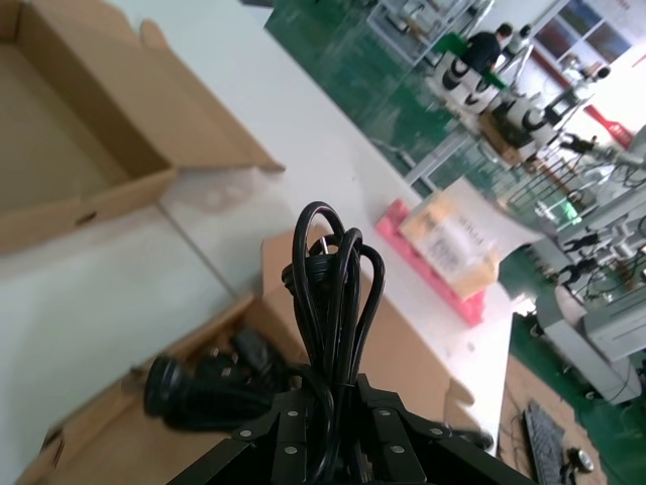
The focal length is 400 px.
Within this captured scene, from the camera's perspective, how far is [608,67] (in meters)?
5.206

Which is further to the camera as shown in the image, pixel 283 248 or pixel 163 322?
pixel 283 248

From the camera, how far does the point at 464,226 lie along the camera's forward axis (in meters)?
0.595

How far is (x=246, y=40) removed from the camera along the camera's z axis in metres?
0.808

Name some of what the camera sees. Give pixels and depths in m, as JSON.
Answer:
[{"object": "open box", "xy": [92, 445], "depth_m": 0.248}]

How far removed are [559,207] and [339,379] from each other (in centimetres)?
515.1

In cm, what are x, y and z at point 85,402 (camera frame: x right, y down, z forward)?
(-16.1, 10.7, 26.4)

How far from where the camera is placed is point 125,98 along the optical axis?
404 mm

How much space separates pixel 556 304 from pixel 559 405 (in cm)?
100.3

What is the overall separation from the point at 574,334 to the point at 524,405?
111.0cm

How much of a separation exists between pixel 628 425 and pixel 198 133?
2990 millimetres

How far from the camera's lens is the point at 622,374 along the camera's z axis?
7.009 ft

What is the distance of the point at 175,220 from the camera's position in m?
0.405

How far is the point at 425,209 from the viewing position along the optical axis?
59.5 centimetres

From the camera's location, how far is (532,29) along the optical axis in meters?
5.518

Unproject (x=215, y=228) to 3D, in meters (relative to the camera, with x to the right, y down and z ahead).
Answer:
(-0.119, -0.017, 0.432)

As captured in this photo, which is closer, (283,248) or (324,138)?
(283,248)

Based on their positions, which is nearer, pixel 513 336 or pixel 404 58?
pixel 513 336
